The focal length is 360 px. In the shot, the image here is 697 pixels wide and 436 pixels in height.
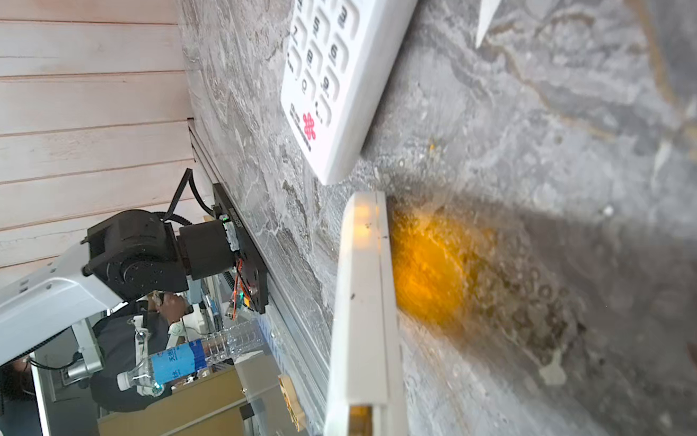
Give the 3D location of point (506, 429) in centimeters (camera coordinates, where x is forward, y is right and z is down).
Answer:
(11.2, 5.3, 6.7)

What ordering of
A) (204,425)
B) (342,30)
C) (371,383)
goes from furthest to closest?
(204,425) > (342,30) > (371,383)

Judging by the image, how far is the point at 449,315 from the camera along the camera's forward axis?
12.8 cm

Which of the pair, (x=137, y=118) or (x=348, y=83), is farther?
(x=137, y=118)

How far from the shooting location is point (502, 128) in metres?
0.096

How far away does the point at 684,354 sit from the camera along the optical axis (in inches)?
2.65

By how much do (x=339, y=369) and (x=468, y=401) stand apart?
0.263 feet

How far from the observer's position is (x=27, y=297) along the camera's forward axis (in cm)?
34.2

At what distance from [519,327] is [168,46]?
67.1cm

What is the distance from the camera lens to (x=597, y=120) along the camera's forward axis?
7.6 centimetres

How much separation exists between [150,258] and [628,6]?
1.303 ft

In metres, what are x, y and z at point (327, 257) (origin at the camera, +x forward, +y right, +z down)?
(0.217, -0.013, 0.024)

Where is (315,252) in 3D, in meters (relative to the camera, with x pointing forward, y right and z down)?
(0.234, -0.022, 0.023)

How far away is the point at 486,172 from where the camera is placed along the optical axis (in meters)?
0.103

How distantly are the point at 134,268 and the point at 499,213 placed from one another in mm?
364

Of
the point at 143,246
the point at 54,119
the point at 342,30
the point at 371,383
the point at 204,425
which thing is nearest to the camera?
the point at 371,383

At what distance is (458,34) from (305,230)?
162 millimetres

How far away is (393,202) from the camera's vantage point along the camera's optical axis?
0.146m

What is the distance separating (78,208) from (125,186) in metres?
0.084

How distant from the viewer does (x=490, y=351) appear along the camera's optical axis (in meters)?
0.113

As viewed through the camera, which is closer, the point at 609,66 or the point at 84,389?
the point at 609,66

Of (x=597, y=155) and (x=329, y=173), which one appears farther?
(x=329, y=173)

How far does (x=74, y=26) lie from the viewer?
0.540m
